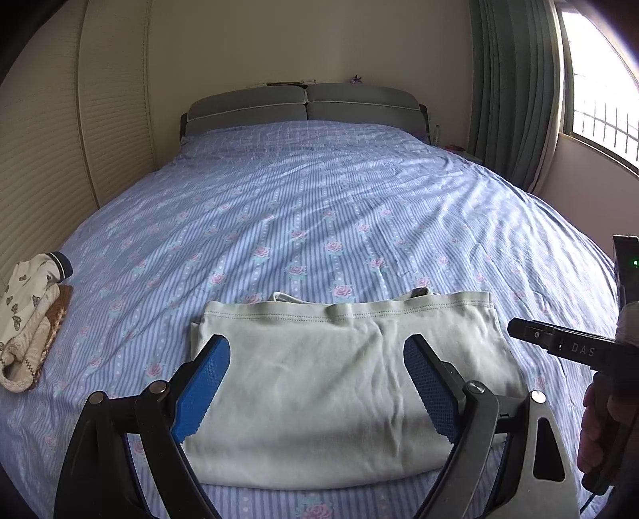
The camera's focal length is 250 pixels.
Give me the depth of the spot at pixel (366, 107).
1.447 metres

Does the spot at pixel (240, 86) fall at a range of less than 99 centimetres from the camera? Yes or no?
no

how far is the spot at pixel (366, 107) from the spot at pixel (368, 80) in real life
0.432 metres

